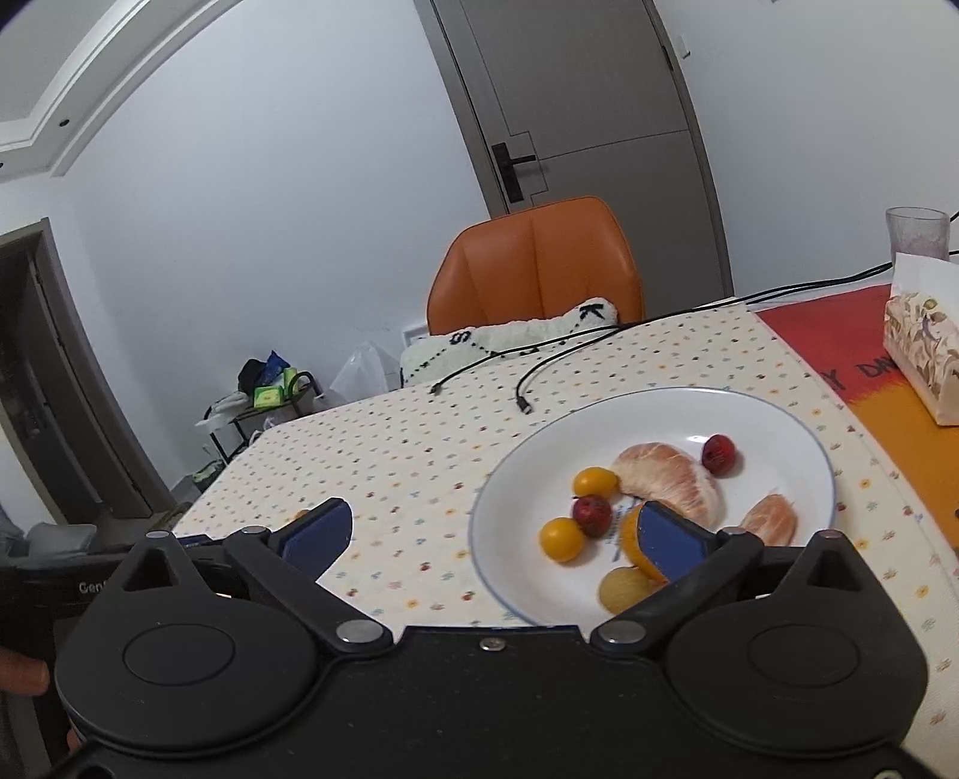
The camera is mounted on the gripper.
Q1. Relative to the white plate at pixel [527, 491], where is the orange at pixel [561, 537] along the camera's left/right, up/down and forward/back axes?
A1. 1.5 cm to the right, 1.5 cm down, 5.4 cm back

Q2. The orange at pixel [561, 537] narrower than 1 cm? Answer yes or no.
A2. no

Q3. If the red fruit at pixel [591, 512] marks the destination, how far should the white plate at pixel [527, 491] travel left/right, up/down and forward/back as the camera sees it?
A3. 3.3 cm to the right, 0.4 cm down, 4.4 cm back

